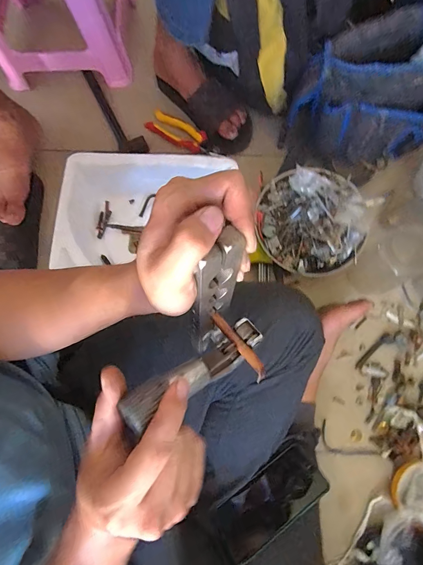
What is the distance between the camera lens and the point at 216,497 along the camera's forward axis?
1.426 ft

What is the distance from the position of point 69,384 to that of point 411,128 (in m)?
0.721

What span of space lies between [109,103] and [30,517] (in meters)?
0.836

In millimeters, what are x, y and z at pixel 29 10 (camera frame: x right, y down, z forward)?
(-494, -740, 919)

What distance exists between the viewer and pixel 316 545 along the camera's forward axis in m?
0.386

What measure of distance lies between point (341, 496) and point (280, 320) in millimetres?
367

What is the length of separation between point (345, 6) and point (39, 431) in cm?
73.4

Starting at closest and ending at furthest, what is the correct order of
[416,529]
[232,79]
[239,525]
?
[239,525], [416,529], [232,79]

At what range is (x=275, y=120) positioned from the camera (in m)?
0.679

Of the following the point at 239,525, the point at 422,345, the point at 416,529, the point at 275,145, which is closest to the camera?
the point at 239,525

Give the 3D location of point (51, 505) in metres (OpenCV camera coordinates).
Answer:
(-0.163, 0.228, 0.315)

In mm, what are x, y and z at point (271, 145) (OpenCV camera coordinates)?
(137, -305, 707)

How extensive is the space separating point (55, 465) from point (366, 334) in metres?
0.536

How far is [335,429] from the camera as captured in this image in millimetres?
539

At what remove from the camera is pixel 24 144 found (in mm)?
665

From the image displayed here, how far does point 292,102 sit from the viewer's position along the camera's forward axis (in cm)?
62.8

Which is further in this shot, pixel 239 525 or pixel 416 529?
pixel 416 529

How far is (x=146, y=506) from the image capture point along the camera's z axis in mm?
193

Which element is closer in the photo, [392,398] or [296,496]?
[296,496]

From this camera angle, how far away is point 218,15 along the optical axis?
55.1 centimetres

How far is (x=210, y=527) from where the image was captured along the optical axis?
424 mm

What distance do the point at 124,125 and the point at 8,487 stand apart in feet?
2.685

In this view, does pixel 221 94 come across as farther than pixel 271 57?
Yes
